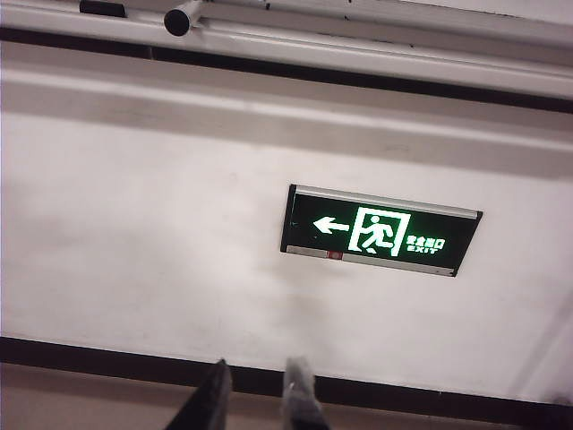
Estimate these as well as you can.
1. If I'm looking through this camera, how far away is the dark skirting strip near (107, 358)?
111.0 cm
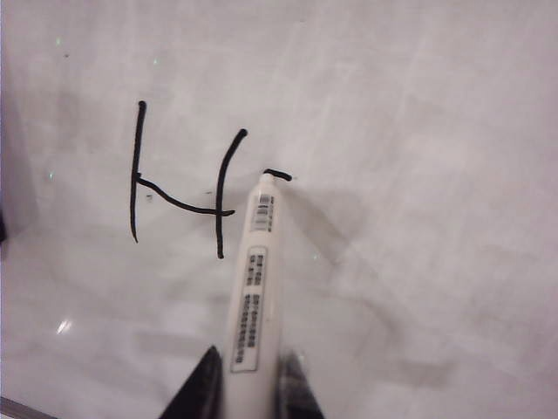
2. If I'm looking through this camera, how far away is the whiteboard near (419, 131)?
16.5 cm
